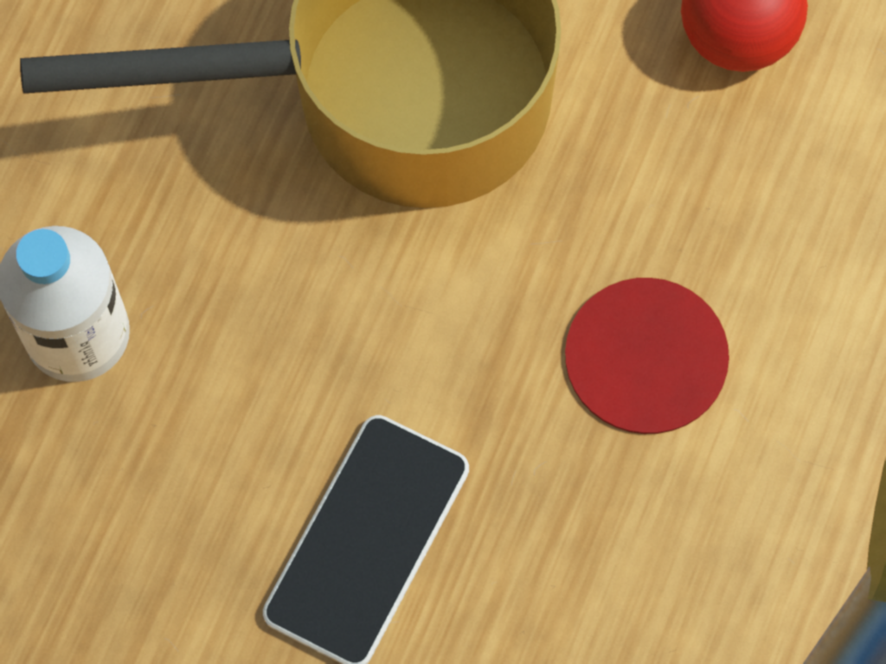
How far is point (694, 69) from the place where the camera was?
5.444 ft

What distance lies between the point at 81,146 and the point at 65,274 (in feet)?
0.610

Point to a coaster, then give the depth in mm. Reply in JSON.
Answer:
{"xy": [646, 355], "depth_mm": 1590}

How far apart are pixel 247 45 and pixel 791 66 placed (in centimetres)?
36.6

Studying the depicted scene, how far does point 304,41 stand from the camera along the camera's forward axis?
5.320 ft

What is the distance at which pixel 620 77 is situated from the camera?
5.439ft

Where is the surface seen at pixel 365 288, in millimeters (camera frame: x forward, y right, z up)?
(1610, -50, 28)

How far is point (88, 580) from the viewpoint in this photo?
154.9 centimetres

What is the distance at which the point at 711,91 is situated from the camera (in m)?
1.654

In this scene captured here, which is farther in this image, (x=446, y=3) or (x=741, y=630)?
(x=446, y=3)

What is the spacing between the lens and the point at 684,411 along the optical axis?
1578 millimetres

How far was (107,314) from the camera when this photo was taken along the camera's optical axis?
1.526 m

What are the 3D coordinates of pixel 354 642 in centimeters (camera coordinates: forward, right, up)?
(152.7, -5.4, -18.9)

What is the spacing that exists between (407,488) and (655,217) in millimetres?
244

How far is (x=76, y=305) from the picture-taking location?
1.493m

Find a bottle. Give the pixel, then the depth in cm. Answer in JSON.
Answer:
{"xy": [64, 303], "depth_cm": 148.9}

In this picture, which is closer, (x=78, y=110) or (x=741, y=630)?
(x=741, y=630)

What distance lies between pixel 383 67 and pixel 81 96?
20.0 cm

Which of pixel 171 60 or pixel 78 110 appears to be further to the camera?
pixel 78 110
